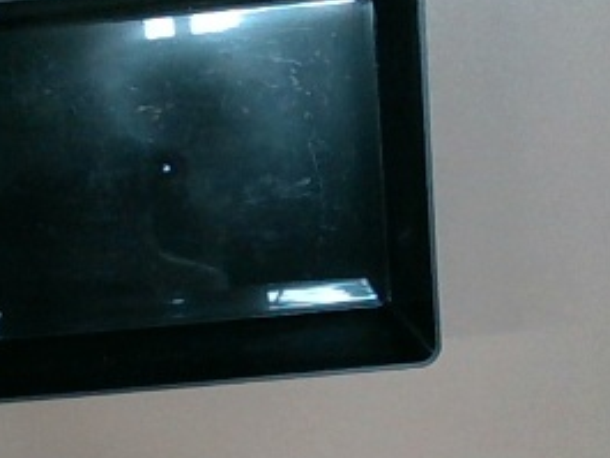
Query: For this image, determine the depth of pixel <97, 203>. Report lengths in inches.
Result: Pixel <97, 203> sits about 23 in away.
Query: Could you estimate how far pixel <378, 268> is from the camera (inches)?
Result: I'd estimate 24 in.
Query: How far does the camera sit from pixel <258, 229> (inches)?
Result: It's 24 in away.
